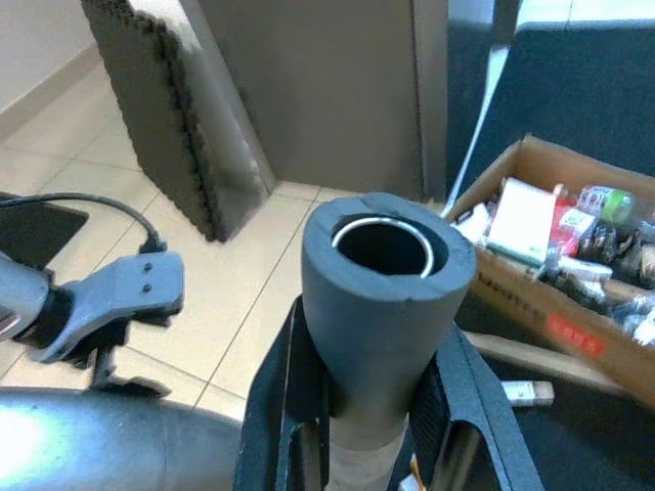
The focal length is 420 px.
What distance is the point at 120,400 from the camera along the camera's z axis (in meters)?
0.27

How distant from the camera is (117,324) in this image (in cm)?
29.3

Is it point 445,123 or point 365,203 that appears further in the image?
point 445,123

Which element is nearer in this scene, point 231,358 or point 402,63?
point 402,63

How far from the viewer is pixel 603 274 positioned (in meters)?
0.72

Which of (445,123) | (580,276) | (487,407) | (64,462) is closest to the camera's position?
(487,407)

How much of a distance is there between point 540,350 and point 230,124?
866 millimetres

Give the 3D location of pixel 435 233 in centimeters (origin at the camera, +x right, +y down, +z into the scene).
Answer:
(1.8, -0.1, 7.0)

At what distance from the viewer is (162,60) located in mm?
913

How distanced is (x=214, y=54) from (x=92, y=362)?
857 mm

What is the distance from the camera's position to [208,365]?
100.4 cm

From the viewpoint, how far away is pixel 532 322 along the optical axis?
78.1 centimetres

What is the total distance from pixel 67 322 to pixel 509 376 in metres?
0.73

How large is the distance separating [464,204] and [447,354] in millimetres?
779

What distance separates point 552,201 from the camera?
834 millimetres

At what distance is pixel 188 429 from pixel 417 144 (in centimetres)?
81.9

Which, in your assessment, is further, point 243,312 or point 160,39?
point 243,312

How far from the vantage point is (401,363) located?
69 mm

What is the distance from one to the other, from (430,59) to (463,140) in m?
0.20

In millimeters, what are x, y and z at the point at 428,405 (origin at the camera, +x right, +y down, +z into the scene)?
(19, 31, 78)

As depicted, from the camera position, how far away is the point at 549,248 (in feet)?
2.58

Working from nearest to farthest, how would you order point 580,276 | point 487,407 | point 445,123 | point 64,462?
point 487,407 < point 64,462 < point 580,276 < point 445,123

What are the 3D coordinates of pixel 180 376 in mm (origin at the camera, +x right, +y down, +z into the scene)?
(-356, 332, 998)
